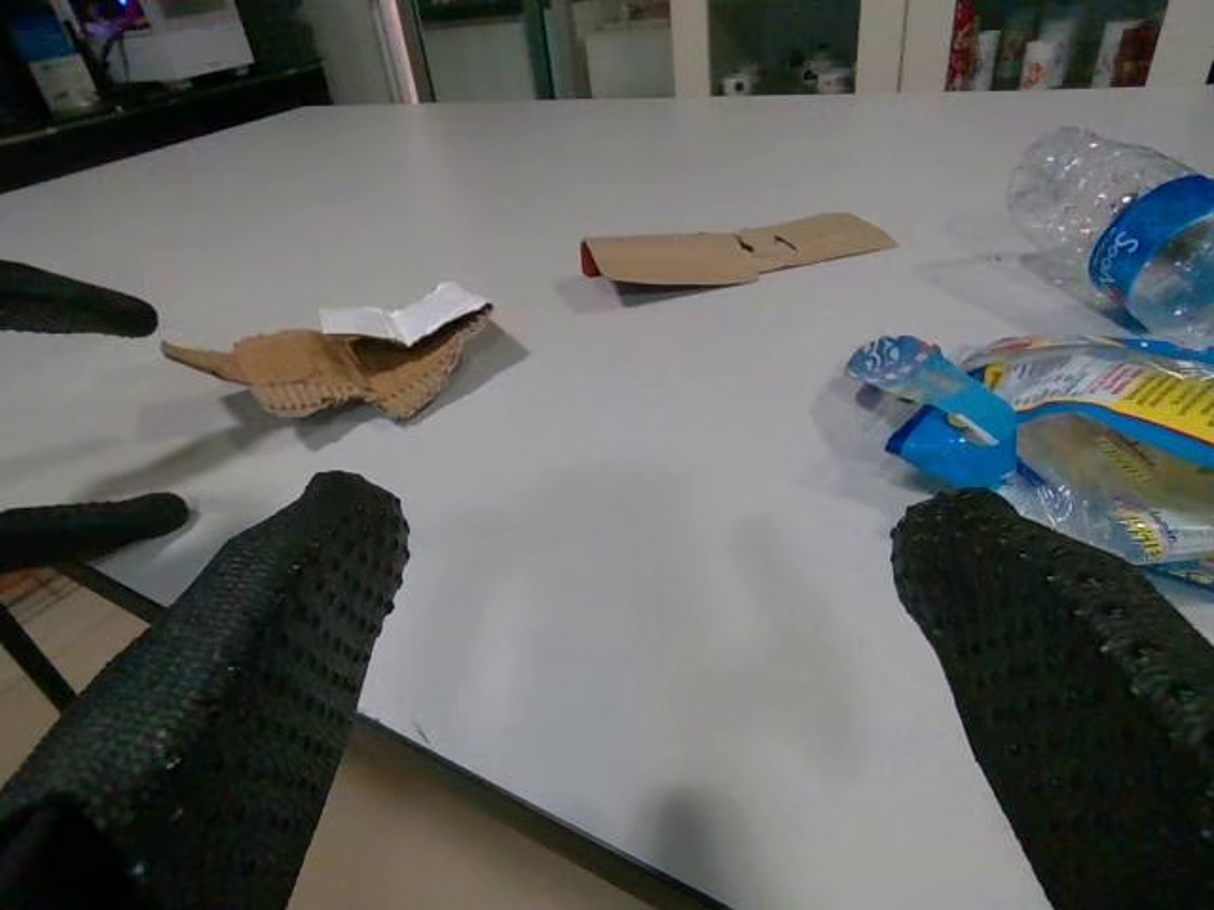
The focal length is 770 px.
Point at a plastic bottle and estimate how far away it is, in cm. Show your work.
Location: (1123, 217)
Opposite edges: (1095, 285), (1167, 158)
Size in the image = √((1167 − 1095)² + (285 − 158)²) = 146 px
True size ≈ 5.1 cm
Depth = focal length × true size ÷ size in the image = 770 × 5.1 ÷ 146 = 26.9 cm
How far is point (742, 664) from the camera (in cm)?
18.2
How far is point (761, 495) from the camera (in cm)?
23.2
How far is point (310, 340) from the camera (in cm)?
33.1
